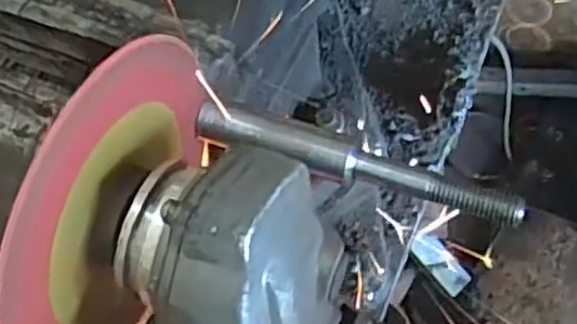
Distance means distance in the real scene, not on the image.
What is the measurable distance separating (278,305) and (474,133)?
1.254 meters

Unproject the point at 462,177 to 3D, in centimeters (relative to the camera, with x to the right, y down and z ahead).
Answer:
(32.8, 2.8, 138.9)

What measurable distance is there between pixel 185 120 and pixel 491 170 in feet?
4.019

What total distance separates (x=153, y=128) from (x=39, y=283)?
0.054m

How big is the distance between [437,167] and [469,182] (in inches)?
37.92

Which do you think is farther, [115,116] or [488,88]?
[488,88]

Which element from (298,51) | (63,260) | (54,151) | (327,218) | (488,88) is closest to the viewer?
(54,151)

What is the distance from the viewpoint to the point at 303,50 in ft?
1.280

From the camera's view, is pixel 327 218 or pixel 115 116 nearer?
pixel 115 116

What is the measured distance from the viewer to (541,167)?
4.501 ft

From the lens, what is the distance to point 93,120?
0.181 m

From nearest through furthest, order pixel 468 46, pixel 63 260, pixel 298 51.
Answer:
pixel 63 260
pixel 298 51
pixel 468 46

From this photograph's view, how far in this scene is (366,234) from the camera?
426 mm

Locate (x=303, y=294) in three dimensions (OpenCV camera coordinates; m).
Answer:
(0.004, 0.035, 0.194)

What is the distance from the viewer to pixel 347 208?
0.426m

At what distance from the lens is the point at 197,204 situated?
7.17 inches

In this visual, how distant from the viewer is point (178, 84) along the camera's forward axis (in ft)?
0.736

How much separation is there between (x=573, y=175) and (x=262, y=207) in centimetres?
128.8

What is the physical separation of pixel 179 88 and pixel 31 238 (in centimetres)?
7.2

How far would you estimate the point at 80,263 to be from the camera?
7.88 inches

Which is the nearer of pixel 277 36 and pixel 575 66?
pixel 277 36

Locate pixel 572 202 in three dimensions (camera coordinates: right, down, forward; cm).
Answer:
(52.2, 7.4, 134.9)

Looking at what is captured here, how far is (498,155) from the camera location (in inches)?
54.44
